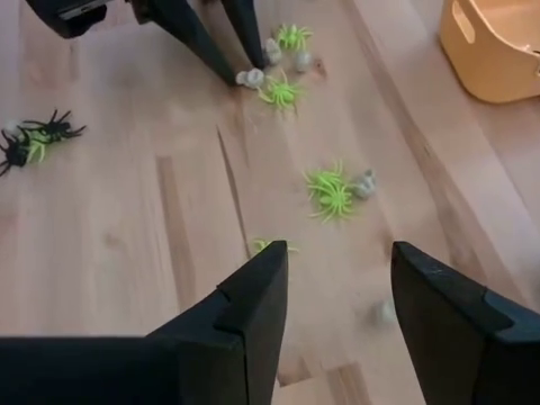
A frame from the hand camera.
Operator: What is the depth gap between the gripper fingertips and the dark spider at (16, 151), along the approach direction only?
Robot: 13.7 centimetres.
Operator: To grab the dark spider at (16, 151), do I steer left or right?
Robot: Left.
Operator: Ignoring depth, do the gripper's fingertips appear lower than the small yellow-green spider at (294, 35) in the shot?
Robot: Yes.
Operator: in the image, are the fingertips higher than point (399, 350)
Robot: Yes.
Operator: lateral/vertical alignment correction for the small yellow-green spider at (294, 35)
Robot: Left by 2.5 centimetres, up by 7.5 centimetres.
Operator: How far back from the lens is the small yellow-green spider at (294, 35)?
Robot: 27.9 centimetres.
